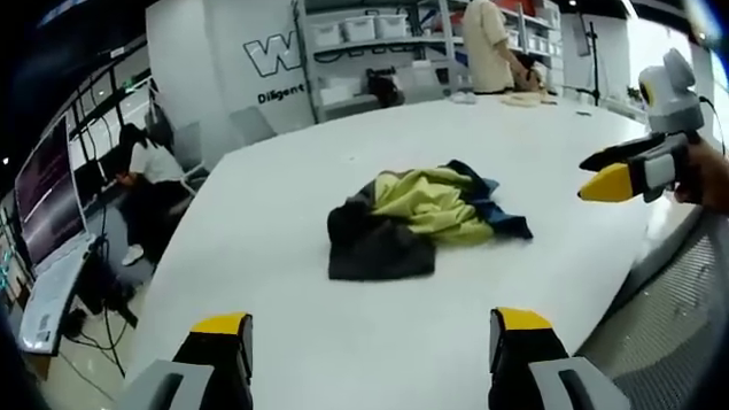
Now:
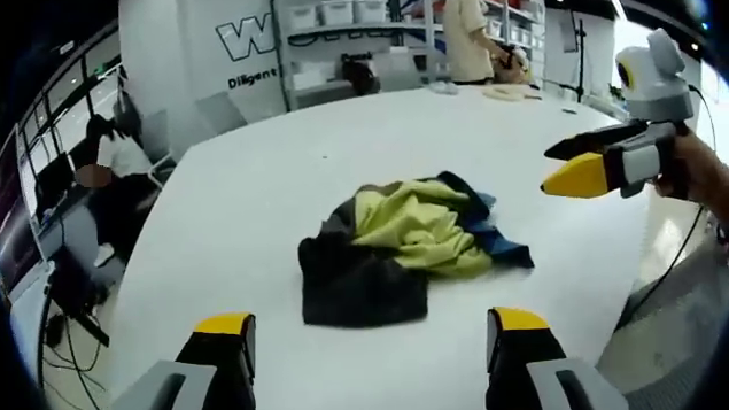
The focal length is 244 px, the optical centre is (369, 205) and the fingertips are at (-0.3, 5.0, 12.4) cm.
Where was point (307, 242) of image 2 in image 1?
[335, 212]
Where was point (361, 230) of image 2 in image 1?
[379, 203]
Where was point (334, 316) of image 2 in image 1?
[355, 272]
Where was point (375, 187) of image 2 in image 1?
[393, 173]
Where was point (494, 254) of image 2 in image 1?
[492, 222]
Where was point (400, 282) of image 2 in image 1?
[411, 246]
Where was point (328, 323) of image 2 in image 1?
[350, 278]
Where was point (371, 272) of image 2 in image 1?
[387, 236]
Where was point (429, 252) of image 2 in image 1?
[436, 219]
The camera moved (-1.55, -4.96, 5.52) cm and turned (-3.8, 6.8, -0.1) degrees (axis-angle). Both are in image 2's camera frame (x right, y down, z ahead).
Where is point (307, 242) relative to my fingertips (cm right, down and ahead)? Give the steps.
In image 1: (335, 212)
Lens distortion: small
Corrected for the turn = (335, 212) rotated by (3.8, -6.8, 0.1) degrees = (305, 196)
Parallax in y = 196 - 242 = -46 px
Pixels from centre = 196 - 205 = -9 px
Depth = (focal length · move down - pixels from centre · move ahead) / parallax = (244 · (-4.96) - (-9) · 5.52) / (-46) = (-1210.24 - (-49.68)) / (-46) = -1160.56 / (-46) = 25.2 cm
Right of the camera ≈ -6.7 cm
Down from the camera ≈ 4.0 cm
Offset = (right, down, depth) - fingertips = (-6.7, 4.0, 25.2) - (-0.3, 5.0, 12.4) = (-6.4, -1.0, 12.8) cm
Would the fingertips close on that exact spot? no
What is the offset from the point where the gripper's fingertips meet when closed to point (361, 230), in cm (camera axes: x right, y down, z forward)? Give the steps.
In image 1: (379, 203)
Lens distortion: small
Corrected for the turn = (379, 203) rotated by (3.8, -6.8, 0.1) degrees = (350, 187)
Parallax in y = 187 - 230 = -43 px
Pixels from centre = 187 - 205 = -18 px
Depth = (focal length · move down - pixels from centre · move ahead) / parallax = (244 · (-4.96) - (-18) · 5.52) / (-43) = (-1210.24 - (-99.36)) / (-43) = -1110.88 / (-43) = 25.8 cm
Right of the camera = (x - centre x) · depth / focal length = (361 - 369) · 25.8 / 244 = -0.8 cm
Down from the camera = (y - centre y) · depth / focal length = (230 - 205) · 25.8 / 244 = 2.6 cm
Offset = (right, down, depth) - fingertips = (-0.8, 2.6, 25.8) - (-0.3, 5.0, 12.4) = (-0.5, -2.4, 13.4) cm
Would the fingertips close on that exact spot? no
